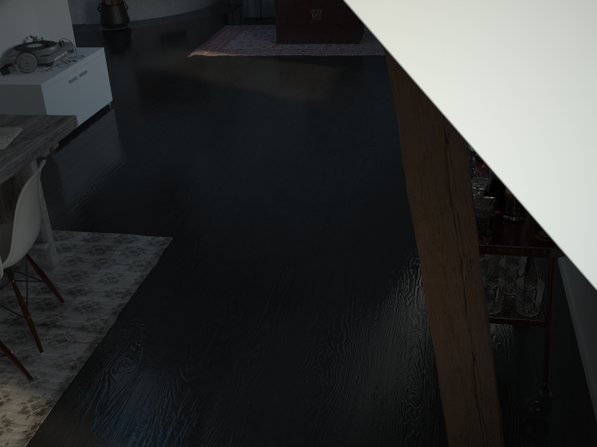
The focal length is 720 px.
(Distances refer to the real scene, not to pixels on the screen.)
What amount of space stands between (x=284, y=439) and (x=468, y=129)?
205 cm

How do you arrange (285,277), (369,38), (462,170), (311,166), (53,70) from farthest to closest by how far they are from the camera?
(369,38), (53,70), (311,166), (285,277), (462,170)

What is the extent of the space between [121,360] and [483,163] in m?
1.72

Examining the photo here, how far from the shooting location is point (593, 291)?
2.85 meters

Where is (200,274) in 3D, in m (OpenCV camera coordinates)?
(-0.50, 0.26, 3.70)

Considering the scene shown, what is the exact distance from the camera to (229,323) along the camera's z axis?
10.9ft

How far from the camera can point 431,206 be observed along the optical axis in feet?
5.82

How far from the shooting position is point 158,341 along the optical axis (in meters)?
3.22

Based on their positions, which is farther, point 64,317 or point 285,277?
point 285,277

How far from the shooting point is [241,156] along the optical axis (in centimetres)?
509

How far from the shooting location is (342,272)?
12.0 ft

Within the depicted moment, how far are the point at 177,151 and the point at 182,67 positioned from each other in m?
2.36

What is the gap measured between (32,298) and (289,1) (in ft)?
16.8

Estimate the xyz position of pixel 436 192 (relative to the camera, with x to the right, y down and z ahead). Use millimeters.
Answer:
(334, -75, 1753)

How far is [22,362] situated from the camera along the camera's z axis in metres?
3.12

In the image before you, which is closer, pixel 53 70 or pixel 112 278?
pixel 112 278

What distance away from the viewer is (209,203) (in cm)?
443

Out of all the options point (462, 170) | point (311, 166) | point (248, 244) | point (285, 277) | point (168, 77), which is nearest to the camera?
point (462, 170)

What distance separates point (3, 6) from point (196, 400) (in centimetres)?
419

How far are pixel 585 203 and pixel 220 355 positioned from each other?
7.98 ft

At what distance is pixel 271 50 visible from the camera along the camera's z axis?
25.4 feet

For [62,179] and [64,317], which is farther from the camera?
[62,179]

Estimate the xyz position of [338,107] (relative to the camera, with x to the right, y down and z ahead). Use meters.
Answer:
(0.33, -0.96, 5.94)
